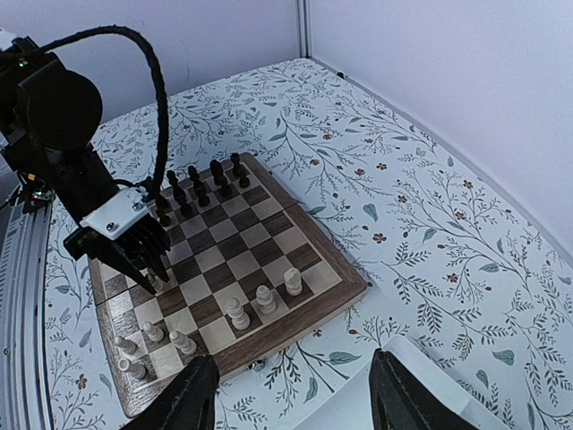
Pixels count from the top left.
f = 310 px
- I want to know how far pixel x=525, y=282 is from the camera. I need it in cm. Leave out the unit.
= 30.8
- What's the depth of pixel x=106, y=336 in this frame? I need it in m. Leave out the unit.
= 0.282
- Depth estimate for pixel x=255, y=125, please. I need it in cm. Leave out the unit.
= 57.1
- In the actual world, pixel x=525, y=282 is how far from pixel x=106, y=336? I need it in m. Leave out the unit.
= 0.516
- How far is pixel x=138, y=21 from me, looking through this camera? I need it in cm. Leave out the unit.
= 59.0
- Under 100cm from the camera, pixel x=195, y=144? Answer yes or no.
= yes
